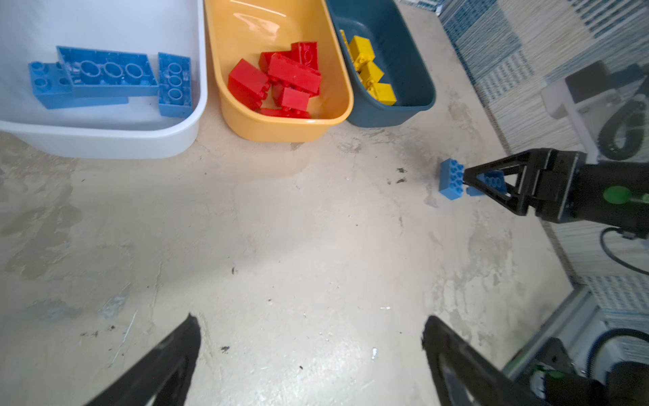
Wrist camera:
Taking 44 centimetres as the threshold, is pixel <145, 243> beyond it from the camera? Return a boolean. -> False
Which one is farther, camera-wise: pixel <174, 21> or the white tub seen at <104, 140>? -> Pixel <174, 21>.
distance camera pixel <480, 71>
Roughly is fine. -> 61 centimetres.
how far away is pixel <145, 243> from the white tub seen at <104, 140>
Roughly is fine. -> 9 centimetres.
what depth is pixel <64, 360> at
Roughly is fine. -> 17 centimetres.
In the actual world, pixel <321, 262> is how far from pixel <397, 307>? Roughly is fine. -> 12 centimetres.
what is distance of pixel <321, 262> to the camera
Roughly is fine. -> 28 centimetres.
